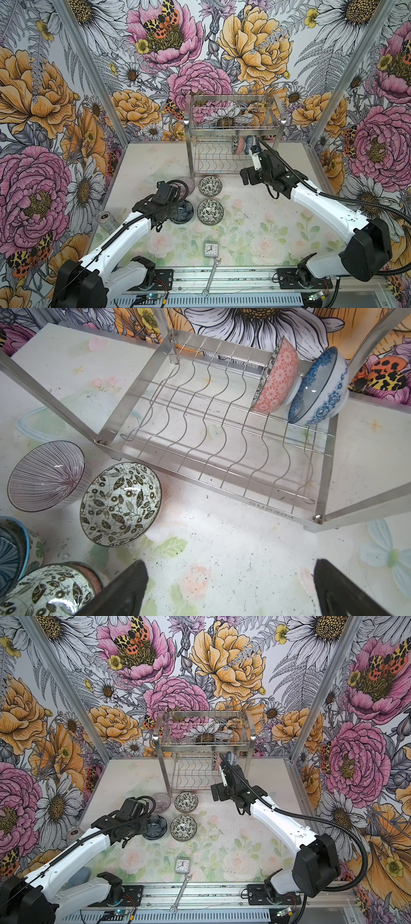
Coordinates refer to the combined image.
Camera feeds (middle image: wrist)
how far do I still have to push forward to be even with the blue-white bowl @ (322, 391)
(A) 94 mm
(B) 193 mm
B
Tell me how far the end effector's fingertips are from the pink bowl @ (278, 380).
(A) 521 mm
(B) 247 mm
B
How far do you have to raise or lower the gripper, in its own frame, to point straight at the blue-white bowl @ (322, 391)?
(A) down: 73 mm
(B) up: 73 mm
B
